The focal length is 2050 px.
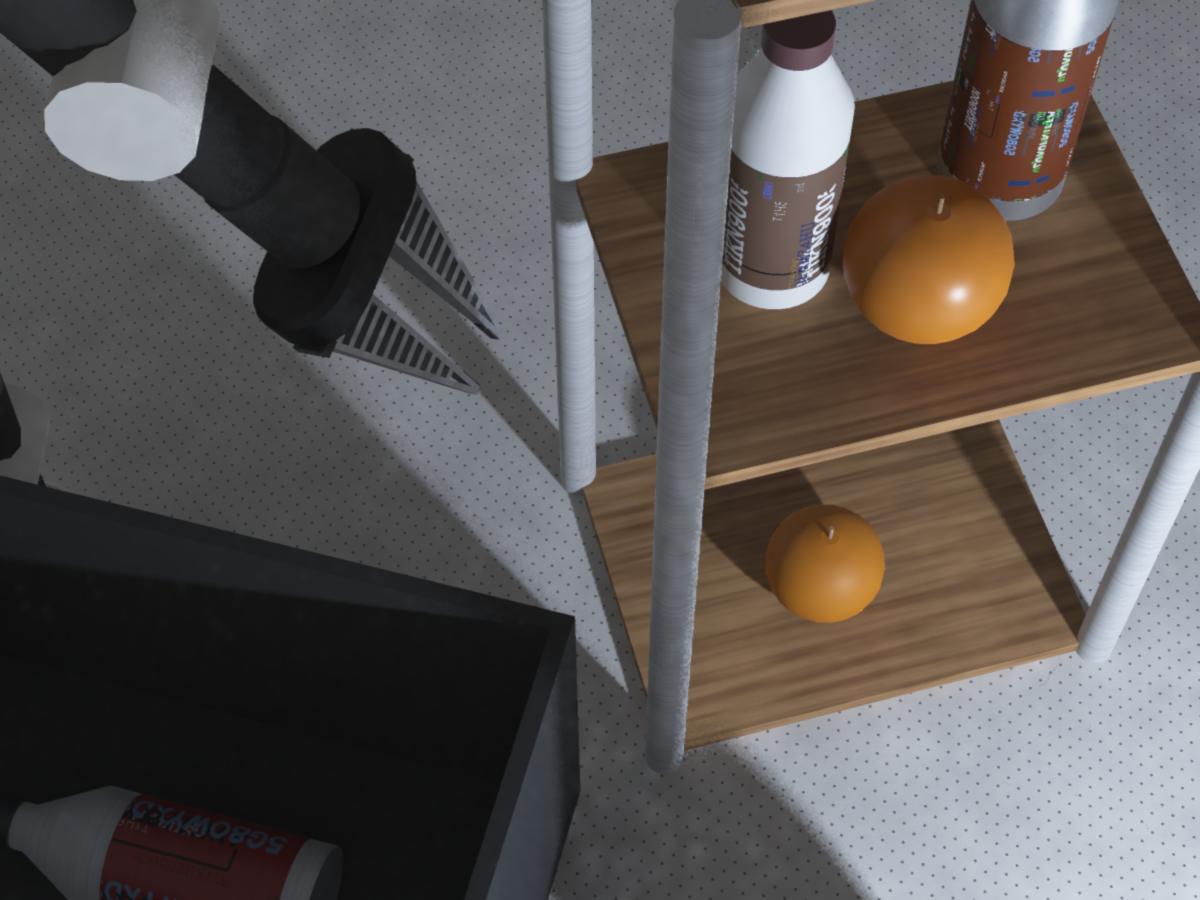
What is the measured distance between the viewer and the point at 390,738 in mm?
1151

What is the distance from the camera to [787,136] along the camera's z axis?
0.862 m

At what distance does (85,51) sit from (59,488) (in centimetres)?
49.2

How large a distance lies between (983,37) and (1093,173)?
13.3 cm

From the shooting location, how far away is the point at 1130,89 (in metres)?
1.438

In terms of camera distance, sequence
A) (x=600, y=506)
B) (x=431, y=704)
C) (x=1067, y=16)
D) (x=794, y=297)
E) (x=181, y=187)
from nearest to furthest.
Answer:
(x=1067, y=16), (x=794, y=297), (x=431, y=704), (x=600, y=506), (x=181, y=187)

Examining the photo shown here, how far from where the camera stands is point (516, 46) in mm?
1461

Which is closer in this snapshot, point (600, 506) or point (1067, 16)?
point (1067, 16)

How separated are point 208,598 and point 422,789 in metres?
0.188

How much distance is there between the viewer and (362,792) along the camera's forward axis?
1.163m

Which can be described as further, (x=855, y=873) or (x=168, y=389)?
(x=168, y=389)

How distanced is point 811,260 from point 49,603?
0.470 m

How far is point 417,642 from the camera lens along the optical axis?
1.030m

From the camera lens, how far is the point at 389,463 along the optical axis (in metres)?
1.280

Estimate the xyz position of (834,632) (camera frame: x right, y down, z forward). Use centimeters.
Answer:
(13.8, 10.8, 120.7)

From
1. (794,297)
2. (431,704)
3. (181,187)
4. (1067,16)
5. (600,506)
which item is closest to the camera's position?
(1067,16)

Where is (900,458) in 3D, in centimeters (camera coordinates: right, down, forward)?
(18.6, 0.5, 126.9)

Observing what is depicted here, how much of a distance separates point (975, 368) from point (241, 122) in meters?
0.351

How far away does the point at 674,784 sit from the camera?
1.168 m

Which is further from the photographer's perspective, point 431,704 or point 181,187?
point 181,187

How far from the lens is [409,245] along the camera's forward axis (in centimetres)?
97.1

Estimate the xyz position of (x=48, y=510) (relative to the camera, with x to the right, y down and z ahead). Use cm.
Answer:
(-27.4, 3.0, 101.7)

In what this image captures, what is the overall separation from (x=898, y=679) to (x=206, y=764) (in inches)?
15.84
